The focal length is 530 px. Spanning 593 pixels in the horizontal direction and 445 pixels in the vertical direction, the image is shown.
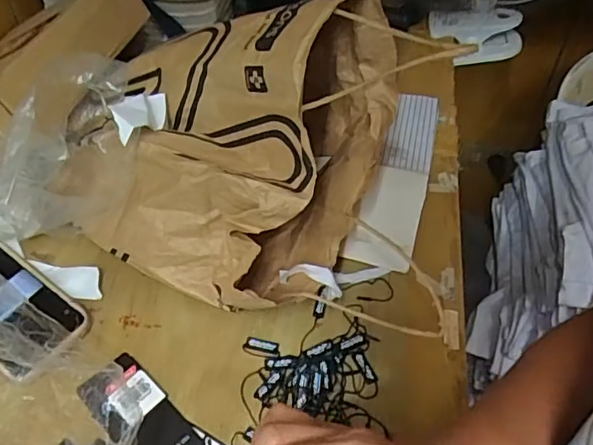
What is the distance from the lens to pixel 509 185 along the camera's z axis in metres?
0.97

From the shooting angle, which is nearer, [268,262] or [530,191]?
[268,262]

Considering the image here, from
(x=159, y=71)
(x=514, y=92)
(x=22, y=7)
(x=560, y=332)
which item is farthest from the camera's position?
(x=514, y=92)

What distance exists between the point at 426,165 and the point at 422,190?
0.03 meters

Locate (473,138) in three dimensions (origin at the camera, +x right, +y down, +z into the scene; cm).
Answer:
(40.7, -19.5, 126.0)

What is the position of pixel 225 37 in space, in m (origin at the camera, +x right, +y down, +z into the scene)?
(-0.060, -0.156, 0.439)

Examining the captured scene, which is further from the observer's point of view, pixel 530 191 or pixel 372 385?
pixel 530 191

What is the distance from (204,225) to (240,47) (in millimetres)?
149

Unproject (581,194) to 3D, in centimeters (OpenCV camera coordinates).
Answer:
(39.4, -4.0, 77.4)

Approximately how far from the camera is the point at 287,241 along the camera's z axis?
0.50m

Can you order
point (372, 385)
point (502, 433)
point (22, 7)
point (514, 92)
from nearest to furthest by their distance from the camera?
1. point (502, 433)
2. point (372, 385)
3. point (22, 7)
4. point (514, 92)

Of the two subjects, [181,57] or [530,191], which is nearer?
[181,57]

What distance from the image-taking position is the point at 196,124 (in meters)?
0.48

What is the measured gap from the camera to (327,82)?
21.13 inches

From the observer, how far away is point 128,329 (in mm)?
466

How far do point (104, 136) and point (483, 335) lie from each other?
2.053 feet

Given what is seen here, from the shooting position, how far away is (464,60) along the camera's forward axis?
0.80 m

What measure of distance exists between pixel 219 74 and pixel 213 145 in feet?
0.21

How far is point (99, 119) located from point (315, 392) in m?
0.31

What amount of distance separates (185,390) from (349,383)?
132mm

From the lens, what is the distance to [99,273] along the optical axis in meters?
0.49

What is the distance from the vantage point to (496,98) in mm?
1151

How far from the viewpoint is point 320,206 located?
0.49m
